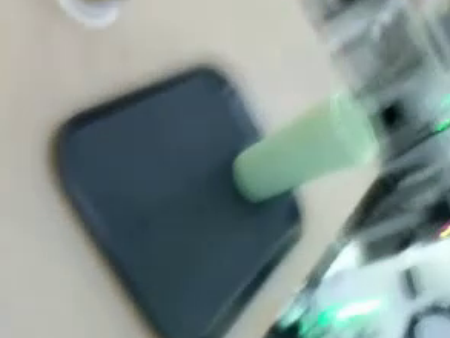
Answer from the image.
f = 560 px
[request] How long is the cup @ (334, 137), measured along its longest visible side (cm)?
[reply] 17.8 centimeters
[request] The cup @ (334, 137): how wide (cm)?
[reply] 7.0 centimeters
